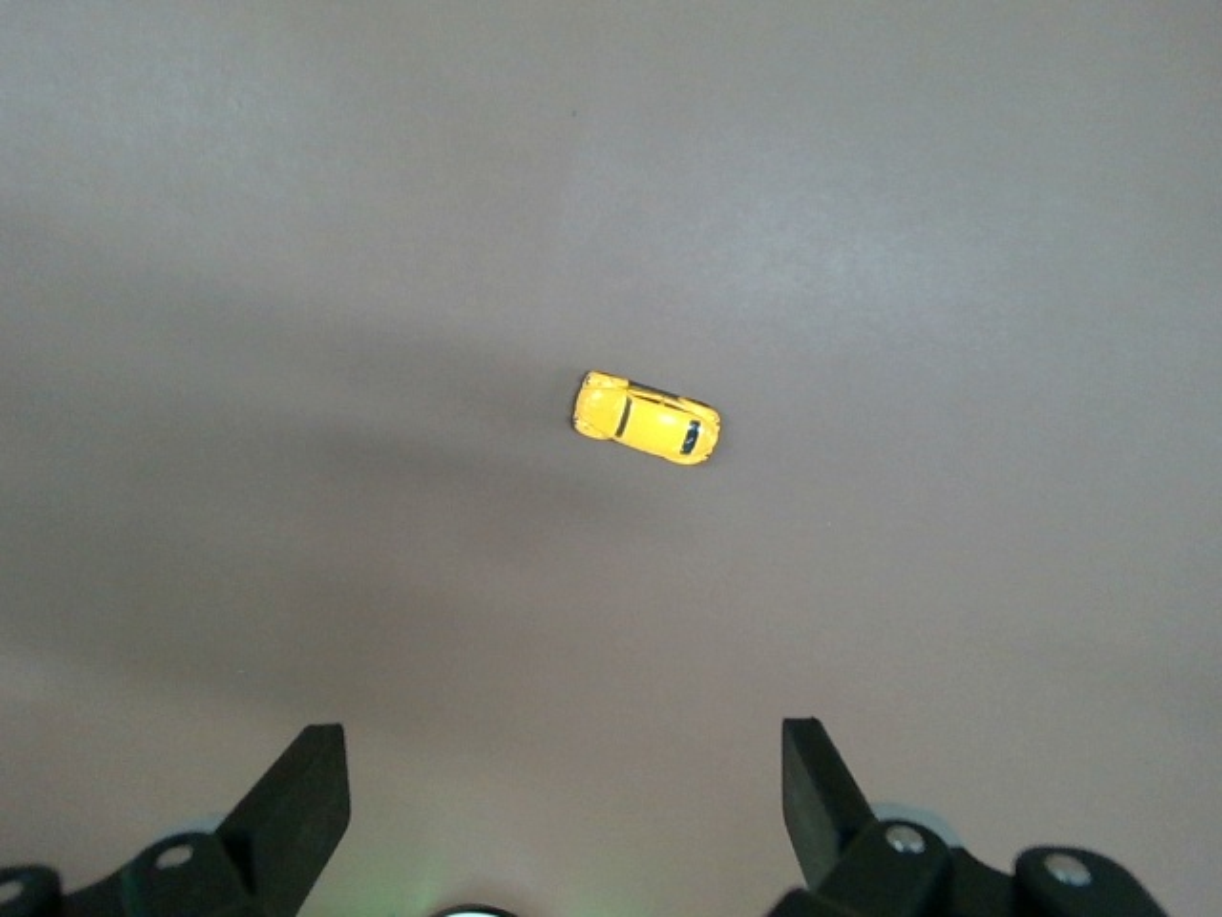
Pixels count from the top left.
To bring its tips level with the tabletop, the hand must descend 0.405m.
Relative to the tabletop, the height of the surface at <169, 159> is 0.000m.
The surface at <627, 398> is 0.041m above the tabletop.
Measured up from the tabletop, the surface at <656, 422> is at 0.043m.
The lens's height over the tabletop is 0.552m.
